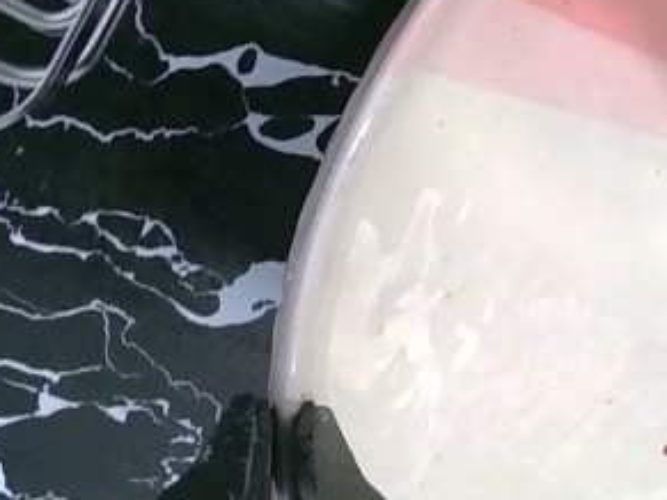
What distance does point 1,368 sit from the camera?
0.259 meters

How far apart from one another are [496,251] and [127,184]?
0.119m

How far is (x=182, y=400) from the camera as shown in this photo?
0.263 m

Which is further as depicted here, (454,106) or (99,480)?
(99,480)

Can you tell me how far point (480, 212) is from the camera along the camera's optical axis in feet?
0.518

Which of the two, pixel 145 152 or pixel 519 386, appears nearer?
pixel 519 386

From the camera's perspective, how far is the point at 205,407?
26.4 cm

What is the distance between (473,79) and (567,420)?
8.3 centimetres

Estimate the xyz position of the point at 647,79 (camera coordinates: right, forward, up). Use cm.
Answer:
(5.8, 17.0, 3.1)

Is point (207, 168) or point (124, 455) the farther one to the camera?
point (124, 455)

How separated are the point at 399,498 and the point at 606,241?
0.096 metres

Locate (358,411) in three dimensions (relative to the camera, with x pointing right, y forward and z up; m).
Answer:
(0.004, 0.158, -0.029)

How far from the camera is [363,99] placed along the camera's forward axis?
0.448ft

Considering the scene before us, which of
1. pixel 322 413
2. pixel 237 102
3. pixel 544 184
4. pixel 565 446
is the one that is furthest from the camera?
pixel 237 102

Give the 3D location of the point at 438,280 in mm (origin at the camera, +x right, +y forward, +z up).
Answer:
(18, 158, -6)

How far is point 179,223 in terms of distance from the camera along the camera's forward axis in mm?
247

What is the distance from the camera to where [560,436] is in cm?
19.2

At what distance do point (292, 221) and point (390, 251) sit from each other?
101mm

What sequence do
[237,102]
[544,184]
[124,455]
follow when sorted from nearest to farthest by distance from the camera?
[544,184] < [237,102] < [124,455]

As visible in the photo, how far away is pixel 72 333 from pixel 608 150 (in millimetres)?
159

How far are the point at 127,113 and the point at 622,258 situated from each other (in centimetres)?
13.1

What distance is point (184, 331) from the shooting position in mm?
256

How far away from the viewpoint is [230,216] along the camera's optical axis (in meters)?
0.247
